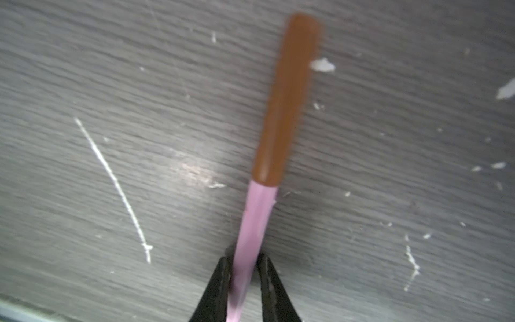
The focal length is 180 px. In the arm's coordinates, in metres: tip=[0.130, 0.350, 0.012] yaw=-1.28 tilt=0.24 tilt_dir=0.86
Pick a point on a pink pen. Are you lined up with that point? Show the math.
Pink pen: at (249, 240)
Spot straight below the gripper: (244, 266)
Error right in the image ~ 0.003 m
Error up in the image ~ 0.018 m
Image right, in the arm's axes = (cos(yaw), sin(yaw)) = (cos(-1.28), sin(-1.28)) = (0.287, -0.958)
Image up, in the arm's axes = (-sin(yaw), cos(yaw)) = (0.958, 0.287)
Move = error right * image right + error up * image up = 0.003 * (0.287, -0.958) + 0.018 * (0.958, 0.287) = (0.018, 0.002) m
New position = tip + move = (0.130, 0.350) + (0.018, 0.002) = (0.148, 0.352) m
Distance to move = sqrt(0.018**2 + 0.002**2) = 0.018 m
Lined up (within 0.02 m)? 0.018 < 0.02, so yes
